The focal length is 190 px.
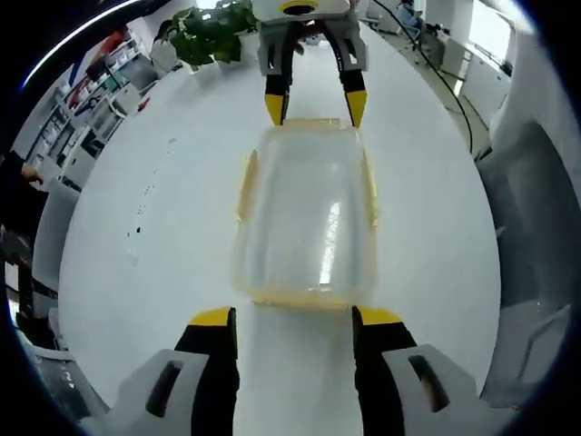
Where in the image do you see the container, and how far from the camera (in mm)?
(306, 218), 226 mm

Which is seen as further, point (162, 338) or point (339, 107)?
point (339, 107)

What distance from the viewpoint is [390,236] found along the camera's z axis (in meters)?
0.204

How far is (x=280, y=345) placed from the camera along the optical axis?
0.172 m

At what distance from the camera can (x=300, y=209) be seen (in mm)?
231

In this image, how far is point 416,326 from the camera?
15.8cm

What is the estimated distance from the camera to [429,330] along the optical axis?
0.501 ft

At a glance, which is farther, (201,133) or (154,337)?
(201,133)

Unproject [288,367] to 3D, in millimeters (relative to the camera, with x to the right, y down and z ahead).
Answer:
(-7, 157, 160)

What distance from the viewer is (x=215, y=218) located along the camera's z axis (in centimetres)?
24.2

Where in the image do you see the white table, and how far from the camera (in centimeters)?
(164, 236), 24.2 centimeters

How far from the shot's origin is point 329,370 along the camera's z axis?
155 mm

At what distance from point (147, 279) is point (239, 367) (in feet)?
0.610

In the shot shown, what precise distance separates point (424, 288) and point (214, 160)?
0.348 meters

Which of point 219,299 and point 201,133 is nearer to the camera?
point 219,299

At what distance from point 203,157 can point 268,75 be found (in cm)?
19.3

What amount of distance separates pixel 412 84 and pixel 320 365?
1.938 feet

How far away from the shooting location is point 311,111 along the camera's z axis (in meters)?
0.305

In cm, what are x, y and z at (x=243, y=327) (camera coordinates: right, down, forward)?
(-5.6, 11.9, 18.4)
